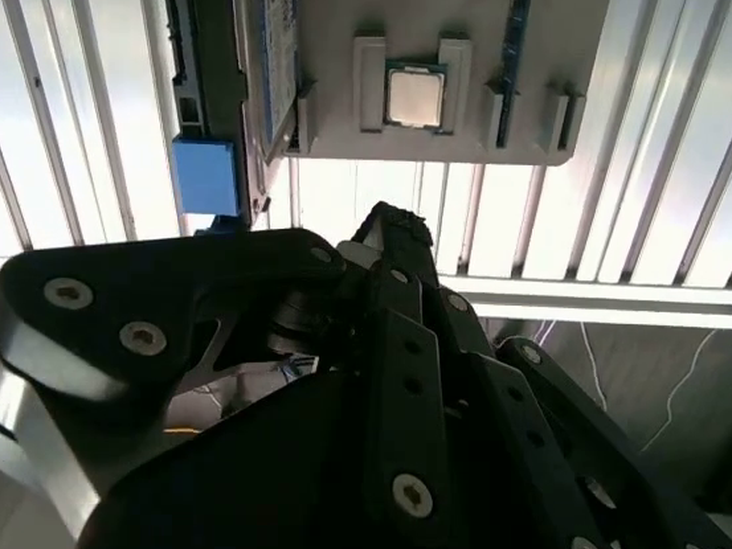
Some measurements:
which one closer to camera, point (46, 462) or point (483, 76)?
The nearer to the camera, of point (46, 462) and point (483, 76), is point (46, 462).

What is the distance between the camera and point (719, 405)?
Judging by eye, point (719, 405) is 161.5 cm from the camera.

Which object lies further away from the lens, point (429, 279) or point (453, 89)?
Looking at point (429, 279) and point (453, 89), the one further back is point (453, 89).

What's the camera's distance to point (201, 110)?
The z-distance from the camera to point (201, 110) is 16.9 cm.

